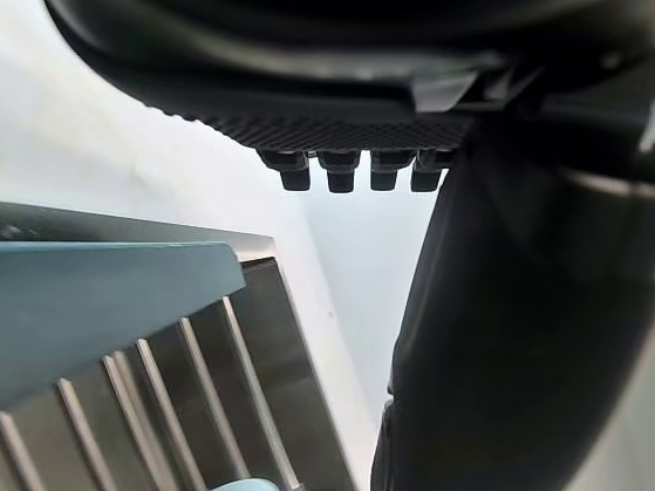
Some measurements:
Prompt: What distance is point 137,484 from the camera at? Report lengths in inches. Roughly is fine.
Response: 6

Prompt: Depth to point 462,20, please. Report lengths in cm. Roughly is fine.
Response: 4

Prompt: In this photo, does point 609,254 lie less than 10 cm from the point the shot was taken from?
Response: Yes.

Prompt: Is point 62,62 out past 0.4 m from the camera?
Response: No.

